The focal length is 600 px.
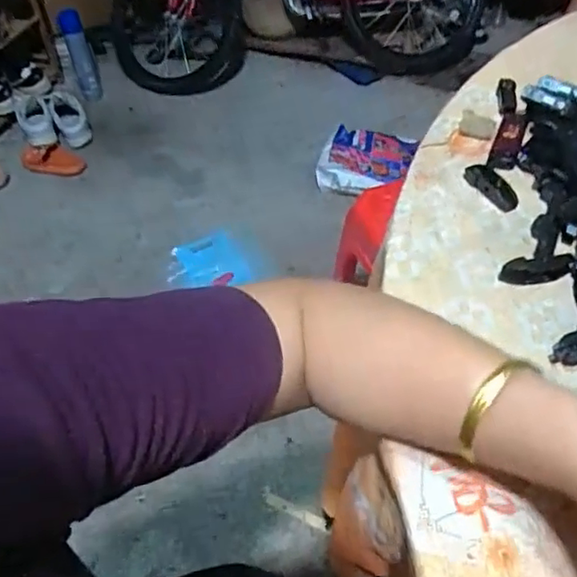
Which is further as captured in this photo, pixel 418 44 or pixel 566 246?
pixel 418 44

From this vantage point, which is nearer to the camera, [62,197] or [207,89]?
[62,197]

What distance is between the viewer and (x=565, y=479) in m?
0.26

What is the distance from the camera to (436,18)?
197.8 cm

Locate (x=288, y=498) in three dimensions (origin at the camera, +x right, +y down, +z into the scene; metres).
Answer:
(0.001, 0.365, 1.065)

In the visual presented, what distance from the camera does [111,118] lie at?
5.455 ft

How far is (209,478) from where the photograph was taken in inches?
42.57

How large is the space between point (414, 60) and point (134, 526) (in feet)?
5.38

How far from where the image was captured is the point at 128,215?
1478 mm

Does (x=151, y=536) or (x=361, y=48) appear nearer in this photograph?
(x=151, y=536)

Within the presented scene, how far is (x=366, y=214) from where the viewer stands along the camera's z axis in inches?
38.23

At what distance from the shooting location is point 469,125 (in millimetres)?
517

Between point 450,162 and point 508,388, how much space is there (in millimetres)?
267

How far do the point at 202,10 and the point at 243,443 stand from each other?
4.335 ft

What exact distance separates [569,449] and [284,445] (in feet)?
3.00

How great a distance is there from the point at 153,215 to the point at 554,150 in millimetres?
1134

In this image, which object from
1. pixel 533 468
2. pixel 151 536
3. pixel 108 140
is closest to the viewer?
pixel 533 468

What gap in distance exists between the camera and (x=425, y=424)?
1.037 ft

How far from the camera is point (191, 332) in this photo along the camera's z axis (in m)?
0.33

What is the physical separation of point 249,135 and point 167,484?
106.1 centimetres

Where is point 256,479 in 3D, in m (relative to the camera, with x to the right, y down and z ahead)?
(-0.057, 0.336, 1.081)

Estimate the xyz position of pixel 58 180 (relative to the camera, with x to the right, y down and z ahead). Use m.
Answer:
(-0.569, -0.269, 1.491)

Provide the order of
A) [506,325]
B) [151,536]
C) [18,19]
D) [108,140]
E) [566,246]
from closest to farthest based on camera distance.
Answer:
[506,325]
[566,246]
[151,536]
[18,19]
[108,140]
